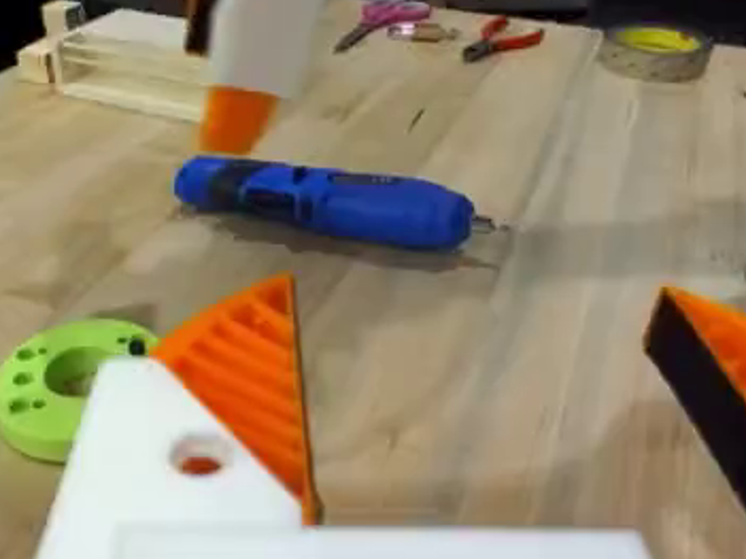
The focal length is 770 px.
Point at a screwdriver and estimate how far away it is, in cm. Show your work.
Location: (394, 211)
Edge pixels: (177, 180), (493, 225)
Span in the image = √((493 - 177)² + (225 - 180)²) = 319 px
Actual span ≈ 22.3 cm
Distance = focal length × actual span / span in the image = 770 × 22.3 / 319 = 53.8 cm
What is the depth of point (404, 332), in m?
0.447
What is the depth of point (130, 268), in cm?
50.0
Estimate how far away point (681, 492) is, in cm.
35.4
